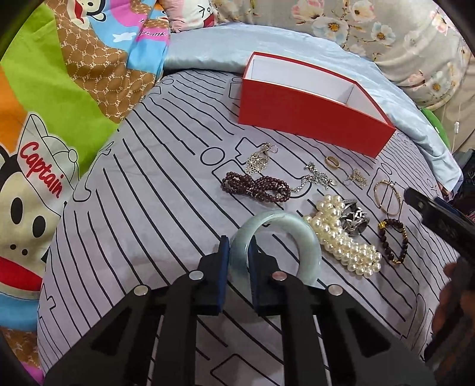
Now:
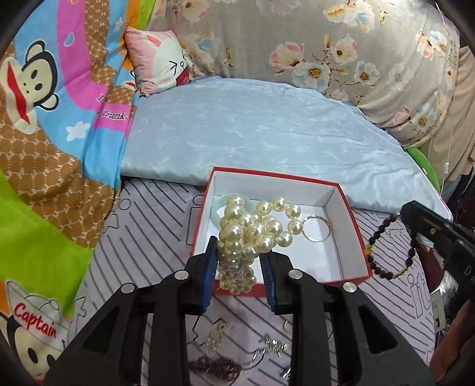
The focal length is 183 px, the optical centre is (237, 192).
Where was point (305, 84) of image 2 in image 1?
[325, 36]
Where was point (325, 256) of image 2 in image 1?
hidden
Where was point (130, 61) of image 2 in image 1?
[161, 5]
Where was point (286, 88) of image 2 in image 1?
[307, 36]
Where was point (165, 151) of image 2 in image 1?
[205, 51]
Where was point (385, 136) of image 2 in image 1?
[400, 92]
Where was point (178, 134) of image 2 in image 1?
[215, 45]
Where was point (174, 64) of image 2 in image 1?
[202, 8]
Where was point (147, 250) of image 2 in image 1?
[190, 101]
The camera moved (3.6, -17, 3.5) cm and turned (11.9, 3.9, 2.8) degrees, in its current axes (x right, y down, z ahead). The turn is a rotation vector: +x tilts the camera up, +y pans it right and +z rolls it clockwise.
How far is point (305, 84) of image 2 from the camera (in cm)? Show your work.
Same point in image 1: (325, 36)
Lens distortion: too large to triangulate
Depth ≈ 86.1 cm
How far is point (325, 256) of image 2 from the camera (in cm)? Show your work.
Same point in image 1: hidden, so can't triangulate
Depth ≈ 26.2 cm
